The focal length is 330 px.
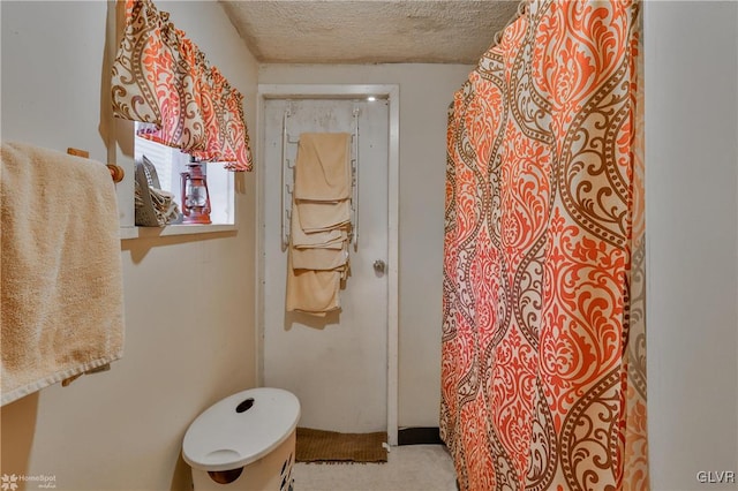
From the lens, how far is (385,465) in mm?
1668

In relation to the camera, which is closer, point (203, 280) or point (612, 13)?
point (612, 13)

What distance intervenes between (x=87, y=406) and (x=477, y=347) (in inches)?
45.6

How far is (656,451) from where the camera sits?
1.39ft

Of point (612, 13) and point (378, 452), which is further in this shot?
point (378, 452)

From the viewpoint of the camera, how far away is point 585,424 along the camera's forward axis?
26.4 inches

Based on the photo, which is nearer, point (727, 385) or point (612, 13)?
point (727, 385)

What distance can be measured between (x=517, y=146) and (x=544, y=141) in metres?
0.11

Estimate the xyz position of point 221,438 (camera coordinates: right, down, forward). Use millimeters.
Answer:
(-500, 657, 1114)

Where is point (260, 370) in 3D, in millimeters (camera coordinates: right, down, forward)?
(-628, 721, 1889)

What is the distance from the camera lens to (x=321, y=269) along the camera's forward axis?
178 cm

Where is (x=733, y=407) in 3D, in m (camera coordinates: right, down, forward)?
(0.35, 0.16, 0.32)

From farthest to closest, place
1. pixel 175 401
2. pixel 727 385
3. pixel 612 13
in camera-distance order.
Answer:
pixel 175 401 > pixel 612 13 > pixel 727 385

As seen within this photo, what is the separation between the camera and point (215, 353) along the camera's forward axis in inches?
53.2

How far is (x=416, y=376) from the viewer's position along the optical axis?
1848mm

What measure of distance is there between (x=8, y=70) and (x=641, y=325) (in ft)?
4.06

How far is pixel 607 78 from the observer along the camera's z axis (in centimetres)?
65

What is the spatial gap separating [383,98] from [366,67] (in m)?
0.19

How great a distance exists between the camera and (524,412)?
2.90 ft

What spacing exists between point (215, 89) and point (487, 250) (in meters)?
1.14

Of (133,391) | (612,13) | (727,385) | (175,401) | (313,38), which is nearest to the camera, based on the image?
(727,385)

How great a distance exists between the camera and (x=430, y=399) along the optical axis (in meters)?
1.84

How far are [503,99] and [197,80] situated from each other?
38.2 inches
